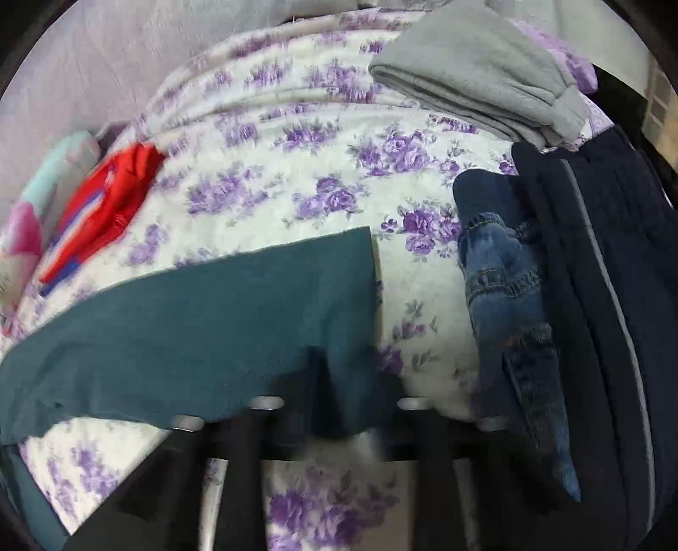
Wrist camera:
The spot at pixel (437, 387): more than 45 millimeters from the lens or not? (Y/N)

Y

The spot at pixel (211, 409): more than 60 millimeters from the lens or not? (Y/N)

Y

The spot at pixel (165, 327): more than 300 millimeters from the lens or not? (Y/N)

N

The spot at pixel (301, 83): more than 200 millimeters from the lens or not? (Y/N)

Y

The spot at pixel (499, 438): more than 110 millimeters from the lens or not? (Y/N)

N

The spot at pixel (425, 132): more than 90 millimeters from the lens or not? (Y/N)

Y

